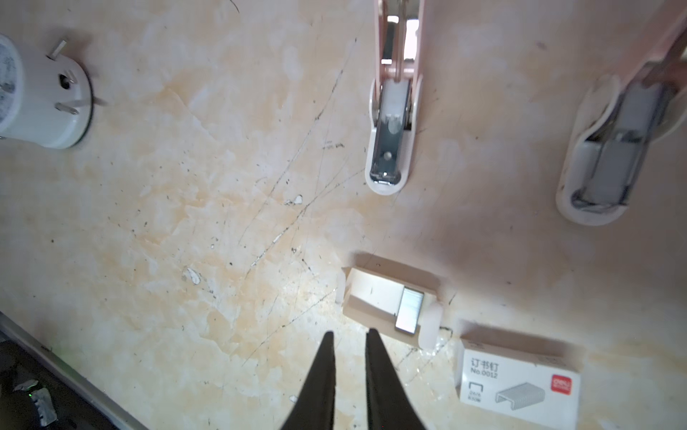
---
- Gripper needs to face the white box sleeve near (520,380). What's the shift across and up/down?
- Right: 9.3 centimetres, then down: 4.6 centimetres.
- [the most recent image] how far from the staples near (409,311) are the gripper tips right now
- 6.7 centimetres.
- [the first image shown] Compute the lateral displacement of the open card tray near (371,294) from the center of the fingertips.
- Right: 1.7 centimetres.
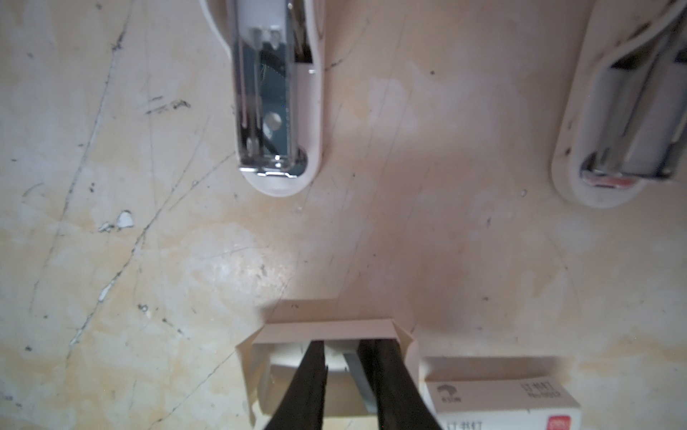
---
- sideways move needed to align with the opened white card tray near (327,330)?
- Left: 0.7 centimetres.
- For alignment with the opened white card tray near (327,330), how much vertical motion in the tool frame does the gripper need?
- Up: 0.6 centimetres.
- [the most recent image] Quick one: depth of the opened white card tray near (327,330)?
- 9.4 centimetres.
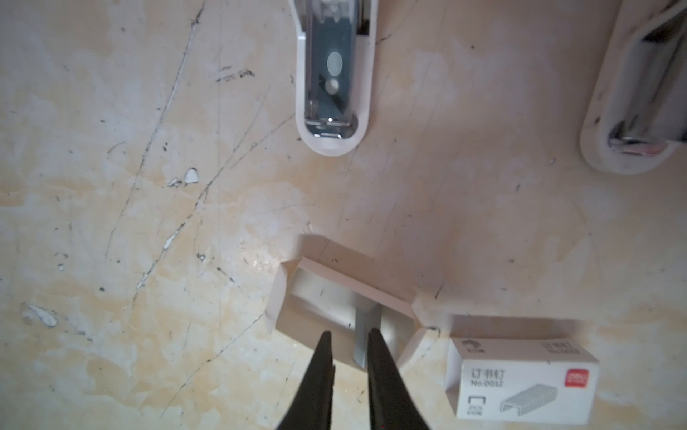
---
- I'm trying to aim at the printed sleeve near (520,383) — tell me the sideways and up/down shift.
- Right: 7.3 centimetres, then down: 1.8 centimetres.
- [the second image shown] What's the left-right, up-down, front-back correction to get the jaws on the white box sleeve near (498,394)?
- Right: 6.1 centimetres, then down: 1.7 centimetres, then back: 0.8 centimetres.
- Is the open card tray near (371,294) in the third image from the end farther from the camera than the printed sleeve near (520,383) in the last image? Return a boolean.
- True
